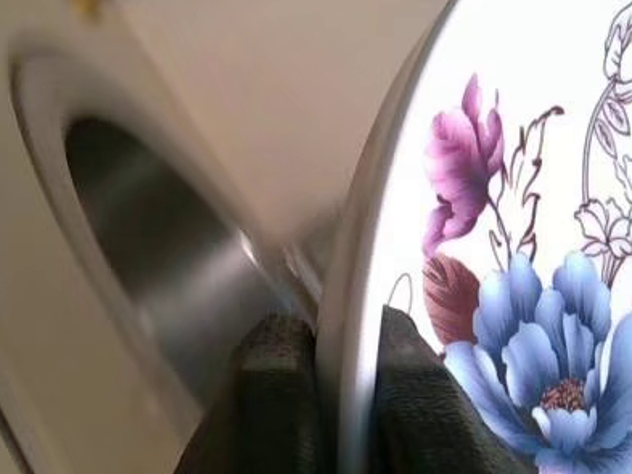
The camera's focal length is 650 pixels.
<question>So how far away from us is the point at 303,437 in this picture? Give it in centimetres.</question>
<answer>6.2</answer>
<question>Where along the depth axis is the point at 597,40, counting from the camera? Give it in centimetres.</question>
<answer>15.1</answer>
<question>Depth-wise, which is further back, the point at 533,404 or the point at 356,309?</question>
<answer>point at 533,404</answer>
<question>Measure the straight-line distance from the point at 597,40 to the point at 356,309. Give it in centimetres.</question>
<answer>10.7</answer>
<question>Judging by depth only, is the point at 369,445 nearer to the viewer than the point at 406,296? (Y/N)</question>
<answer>Y</answer>
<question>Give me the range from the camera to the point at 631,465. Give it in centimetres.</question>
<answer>15.3</answer>
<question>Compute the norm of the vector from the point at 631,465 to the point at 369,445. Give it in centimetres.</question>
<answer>11.0</answer>
